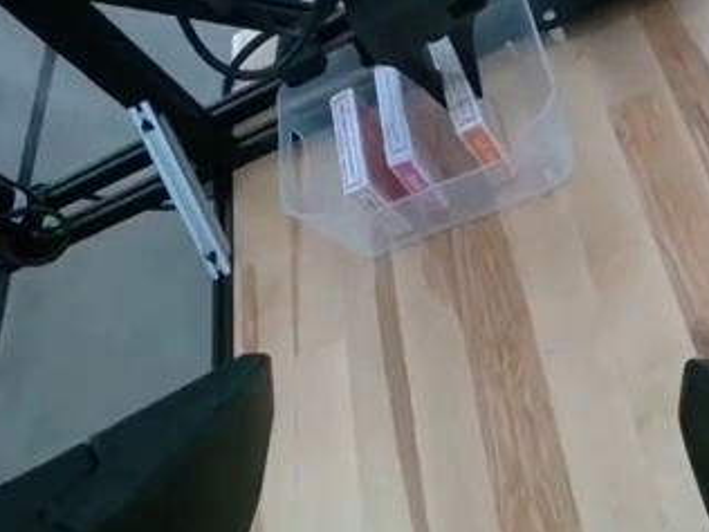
> what depth is the spot at [555, 447] at
Tell me briefly.
418 mm, roughly.
> Camera-to-spot at [597, 160] range? Tell me briefly.
The spot at [597, 160] sits about 487 mm away.
> So which is further, the spot at [654, 46] or the spot at [52, 364]? Tell me briefly.
That's the spot at [52, 364].
> depth from camera for the spot at [553, 3]
Tell me briefly.
538 mm, roughly.
> Check whether the spot at [640, 454] lies at a greater depth than the spot at [23, 391]. Write 1 for yes and 0 for no.
0
> Based on this photo, what's the distance between the spot at [23, 391] and the spot at [553, 3]? Tell me briefly.
That's roughly 1992 mm.
